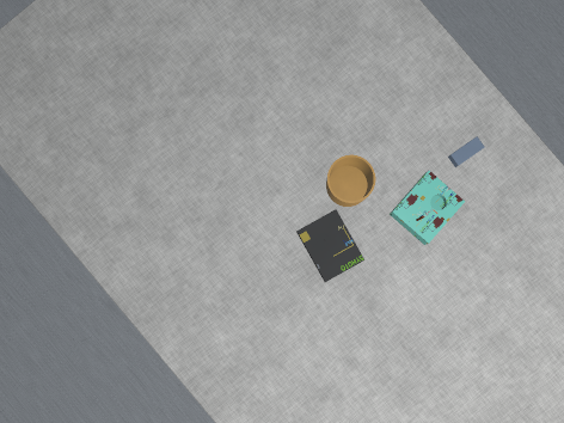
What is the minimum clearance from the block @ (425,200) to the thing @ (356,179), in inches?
2
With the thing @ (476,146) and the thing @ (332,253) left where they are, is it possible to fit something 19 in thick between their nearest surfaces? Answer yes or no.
no
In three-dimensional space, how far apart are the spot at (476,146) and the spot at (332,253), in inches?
13
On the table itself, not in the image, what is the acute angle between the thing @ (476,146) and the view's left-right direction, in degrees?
35
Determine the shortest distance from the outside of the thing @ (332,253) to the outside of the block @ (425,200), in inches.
3
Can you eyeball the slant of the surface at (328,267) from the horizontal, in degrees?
0
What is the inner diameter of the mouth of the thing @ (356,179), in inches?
3
